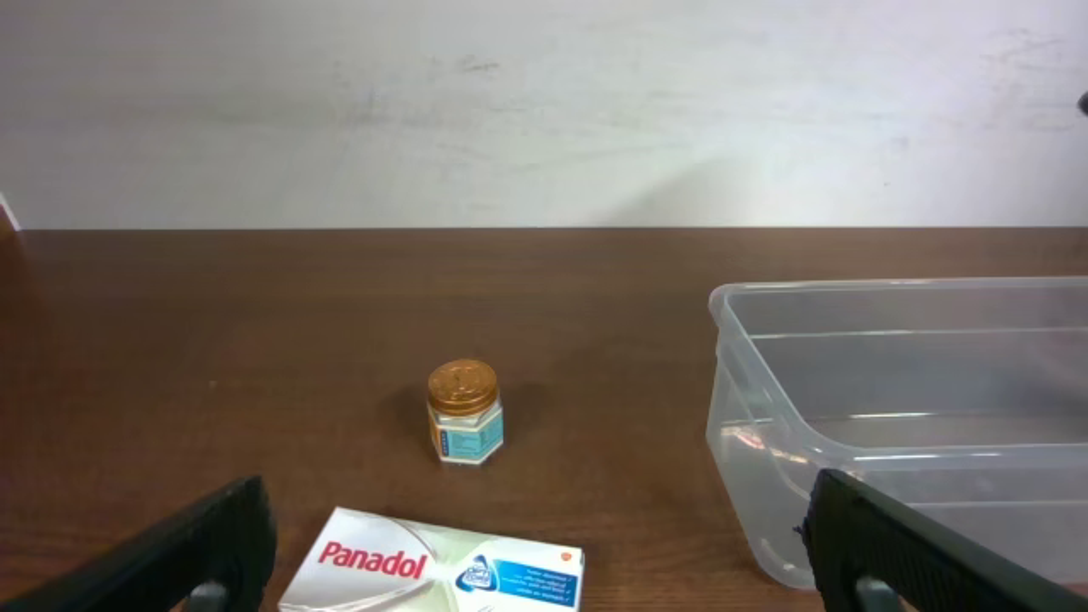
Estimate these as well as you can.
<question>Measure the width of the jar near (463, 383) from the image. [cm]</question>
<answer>Roughly 4.1cm.</answer>
